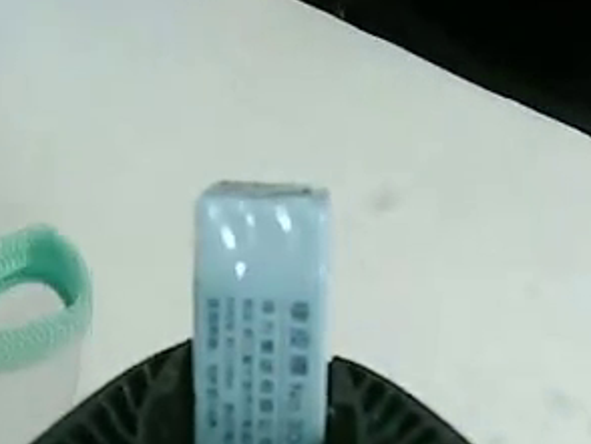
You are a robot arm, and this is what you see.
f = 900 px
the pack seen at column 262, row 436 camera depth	13 cm
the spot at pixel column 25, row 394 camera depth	39 cm
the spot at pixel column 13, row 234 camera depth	43 cm
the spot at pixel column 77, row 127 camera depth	47 cm
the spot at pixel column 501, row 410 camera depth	42 cm
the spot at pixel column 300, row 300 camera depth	13 cm
